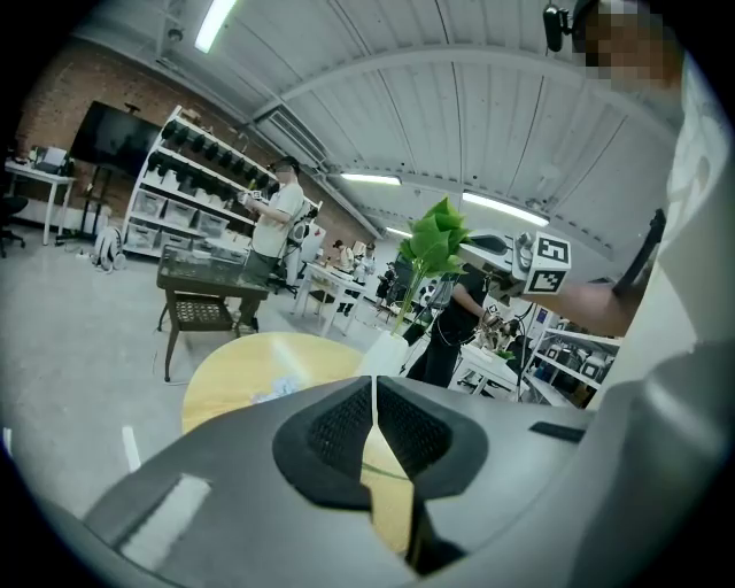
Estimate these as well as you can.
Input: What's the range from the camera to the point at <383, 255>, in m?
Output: From the lens, the point at <383, 255> is about 4.88 m away.
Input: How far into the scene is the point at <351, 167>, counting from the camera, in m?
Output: The point at <351, 167> appears at a camera distance of 3.18 m.
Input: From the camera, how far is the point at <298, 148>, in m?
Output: The point at <298, 148> has a depth from the camera of 2.51 m.
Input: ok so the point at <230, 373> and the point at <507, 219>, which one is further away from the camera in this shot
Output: In this photo, of the point at <230, 373> and the point at <507, 219>, the more distant one is the point at <507, 219>.
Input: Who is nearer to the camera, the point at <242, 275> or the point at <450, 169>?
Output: Of the point at <242, 275> and the point at <450, 169>, the shallower in depth is the point at <242, 275>.
